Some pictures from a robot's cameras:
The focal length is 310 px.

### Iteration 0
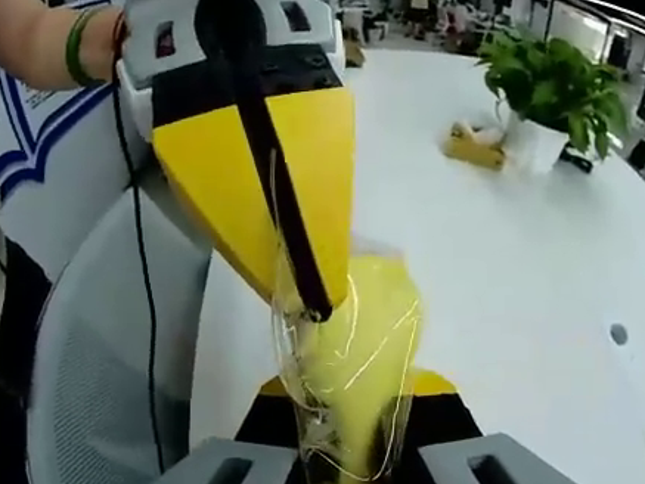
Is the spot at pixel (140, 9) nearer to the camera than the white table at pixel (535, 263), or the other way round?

The spot at pixel (140, 9) is in front.

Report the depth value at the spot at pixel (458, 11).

I'd estimate 385.6 centimeters.


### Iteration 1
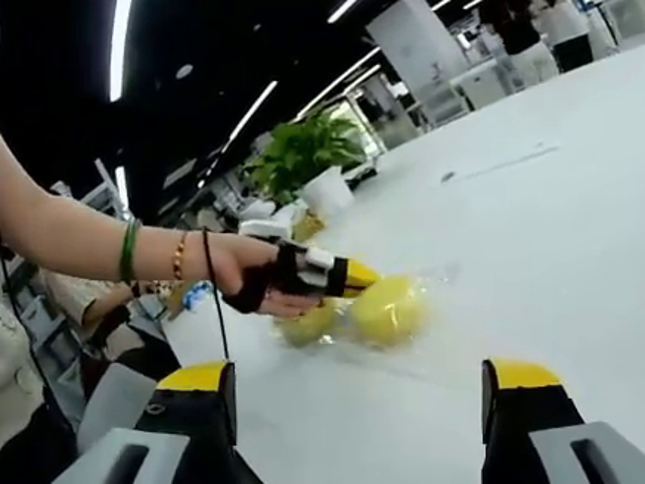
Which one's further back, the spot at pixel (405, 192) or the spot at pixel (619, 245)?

The more distant is the spot at pixel (405, 192).

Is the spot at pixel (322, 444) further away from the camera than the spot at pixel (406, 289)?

No

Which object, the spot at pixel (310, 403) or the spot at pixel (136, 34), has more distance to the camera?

The spot at pixel (136, 34) is further.

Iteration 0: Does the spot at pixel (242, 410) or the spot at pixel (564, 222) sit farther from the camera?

the spot at pixel (564, 222)

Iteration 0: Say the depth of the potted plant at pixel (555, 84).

40.8 centimeters from the camera.


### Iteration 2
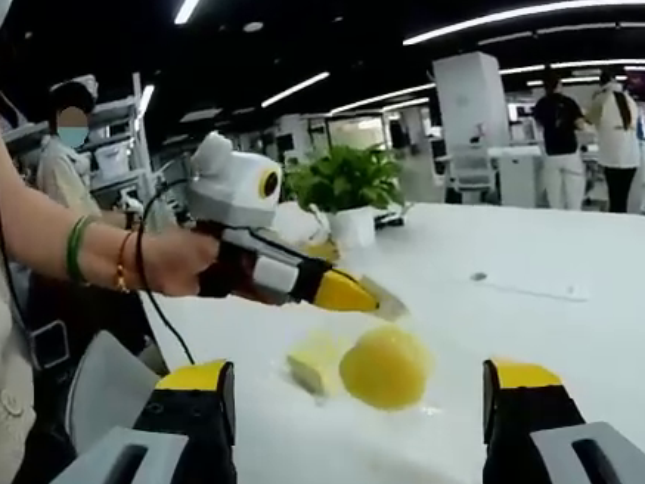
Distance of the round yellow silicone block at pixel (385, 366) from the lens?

Estimated at 23.2 centimeters.

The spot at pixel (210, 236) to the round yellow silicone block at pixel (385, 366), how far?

About 17.5 centimeters apart.

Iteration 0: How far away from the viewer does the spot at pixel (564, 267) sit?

The spot at pixel (564, 267) sits about 39.8 centimeters away.

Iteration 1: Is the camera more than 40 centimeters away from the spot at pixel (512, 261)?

No


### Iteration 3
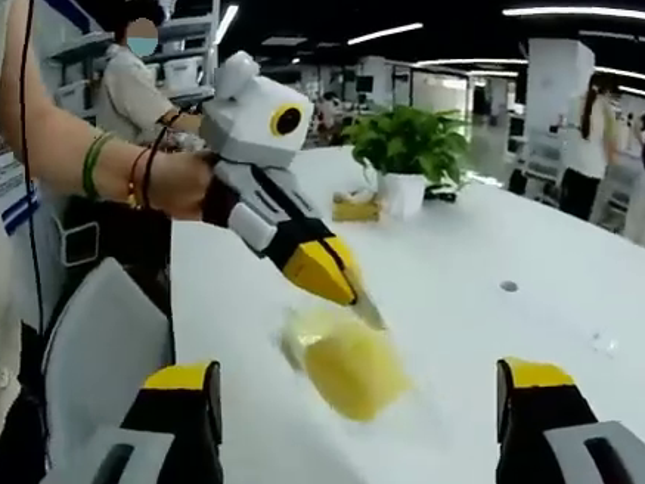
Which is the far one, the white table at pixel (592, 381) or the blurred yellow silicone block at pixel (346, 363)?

The white table, I'd say.

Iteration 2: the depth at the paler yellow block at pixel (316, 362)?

42.5 centimeters, roughly.

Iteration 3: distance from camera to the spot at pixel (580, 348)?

I'd estimate 35.3 centimeters.

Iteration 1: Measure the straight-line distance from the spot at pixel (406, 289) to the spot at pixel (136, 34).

314.9 centimeters

